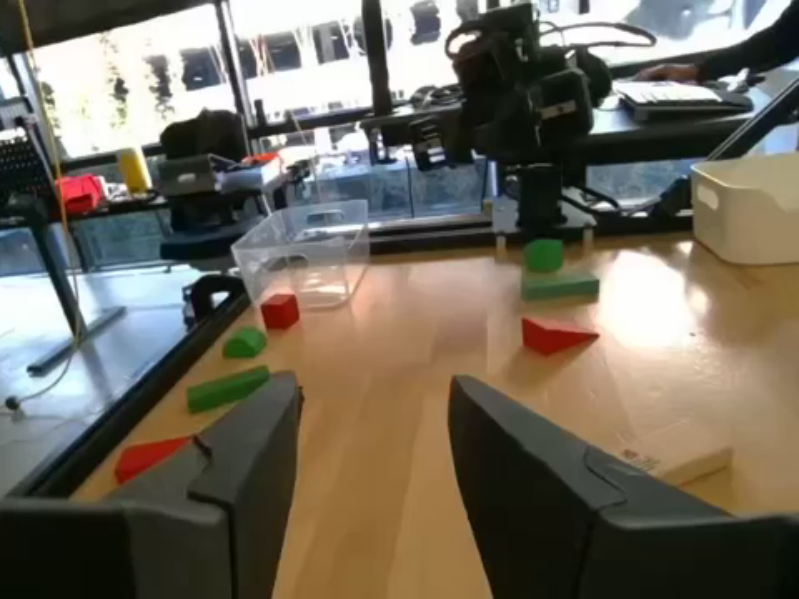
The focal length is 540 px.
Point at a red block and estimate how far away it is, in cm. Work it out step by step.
Position in the image: (548, 335)
Opposite edges: (523, 335), (585, 341)
Size in the image = √((585 - 523)² + (341 - 335)²) = 62 px
Real size ≈ 5.1 cm
Distance = focal length × real size / size in the image = 540 × 5.1 / 62 = 44.4 cm
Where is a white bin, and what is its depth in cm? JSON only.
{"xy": [771, 200], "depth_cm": 51.3}
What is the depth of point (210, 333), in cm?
60.6
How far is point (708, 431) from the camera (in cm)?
32.0
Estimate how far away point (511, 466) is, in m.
0.07
